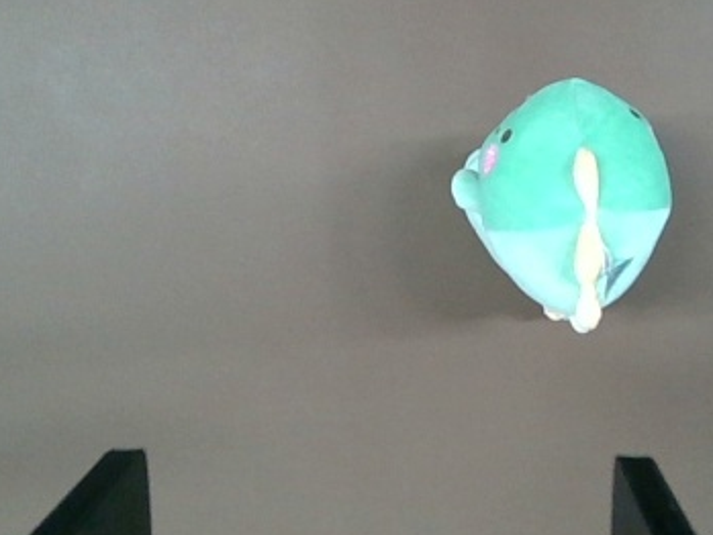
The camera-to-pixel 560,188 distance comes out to 0.388 m.
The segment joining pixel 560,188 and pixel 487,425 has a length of 0.261 m.
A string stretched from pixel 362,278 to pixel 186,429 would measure 0.179 m.
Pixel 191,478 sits 0.637 m from the camera.
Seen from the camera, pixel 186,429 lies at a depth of 0.631 m.
